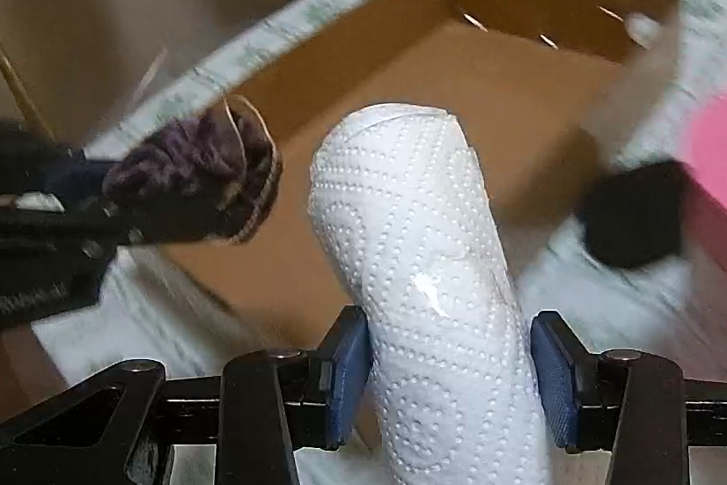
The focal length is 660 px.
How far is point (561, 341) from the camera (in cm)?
11.2
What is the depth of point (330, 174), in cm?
13.4
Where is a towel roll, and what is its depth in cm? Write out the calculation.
Location: (427, 264)
Edge pixels: (370, 330), (513, 288)
Span in pixels = √((513 - 370)² + (330 - 288)²) = 149 px
True span ≈ 2.9 cm
Distance from the camera = focal length × true span / span in pixels = 660 × 2.9 / 149 = 12.8 cm
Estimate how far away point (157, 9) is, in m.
1.39
